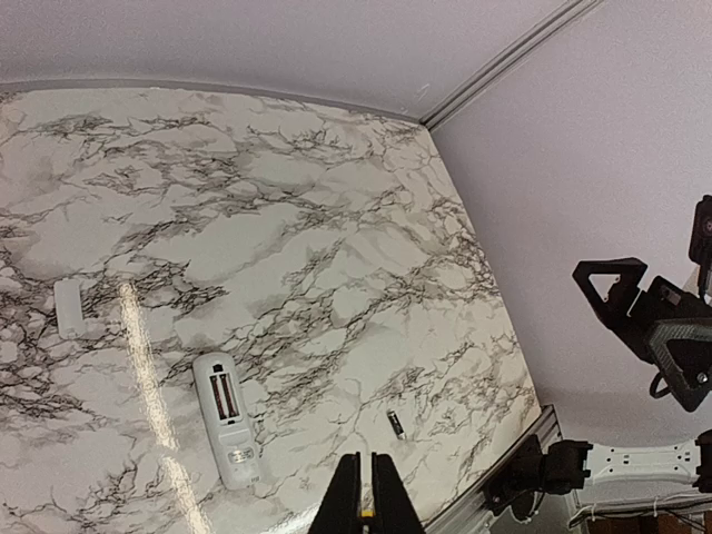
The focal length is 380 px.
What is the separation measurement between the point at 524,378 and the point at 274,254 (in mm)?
557

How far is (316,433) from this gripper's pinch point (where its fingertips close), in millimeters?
350

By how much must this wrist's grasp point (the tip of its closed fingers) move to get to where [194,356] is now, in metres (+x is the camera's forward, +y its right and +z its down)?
(0.269, -0.178, 0.033)

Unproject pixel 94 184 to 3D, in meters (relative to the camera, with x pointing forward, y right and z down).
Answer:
(0.350, -0.311, -0.105)

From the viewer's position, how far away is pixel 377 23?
1.708 ft

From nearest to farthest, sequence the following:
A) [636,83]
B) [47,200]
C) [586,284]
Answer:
[586,284], [47,200], [636,83]

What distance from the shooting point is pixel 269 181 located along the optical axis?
1.660 feet

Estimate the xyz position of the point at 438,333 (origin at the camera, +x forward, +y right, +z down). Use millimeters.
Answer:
(597, 123, 94)

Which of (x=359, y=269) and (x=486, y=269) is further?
(x=486, y=269)

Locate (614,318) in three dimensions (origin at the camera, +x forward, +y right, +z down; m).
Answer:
(0.274, 0.218, 0.038)

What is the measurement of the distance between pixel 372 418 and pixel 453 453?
16.4cm

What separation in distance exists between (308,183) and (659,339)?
489mm

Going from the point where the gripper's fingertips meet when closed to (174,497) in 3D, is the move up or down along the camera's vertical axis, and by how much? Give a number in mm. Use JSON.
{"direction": "down", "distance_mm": 165}

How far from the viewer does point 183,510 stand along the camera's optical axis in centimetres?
29.1

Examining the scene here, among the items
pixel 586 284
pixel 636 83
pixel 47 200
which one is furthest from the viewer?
pixel 636 83

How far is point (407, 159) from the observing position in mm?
734

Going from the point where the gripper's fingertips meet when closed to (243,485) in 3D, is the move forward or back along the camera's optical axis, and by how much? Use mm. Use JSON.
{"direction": "forward", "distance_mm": 231}

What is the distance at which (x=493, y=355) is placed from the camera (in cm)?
66.7

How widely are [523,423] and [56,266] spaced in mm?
784

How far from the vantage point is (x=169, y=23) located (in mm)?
380

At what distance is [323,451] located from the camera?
0.407 meters

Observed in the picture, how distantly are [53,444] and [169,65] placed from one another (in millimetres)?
509

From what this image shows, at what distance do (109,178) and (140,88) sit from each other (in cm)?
16.4

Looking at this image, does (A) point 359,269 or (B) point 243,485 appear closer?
(B) point 243,485

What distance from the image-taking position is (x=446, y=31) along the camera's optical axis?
58.2 cm

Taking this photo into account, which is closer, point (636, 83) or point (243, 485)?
point (243, 485)

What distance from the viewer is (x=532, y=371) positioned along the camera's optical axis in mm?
764
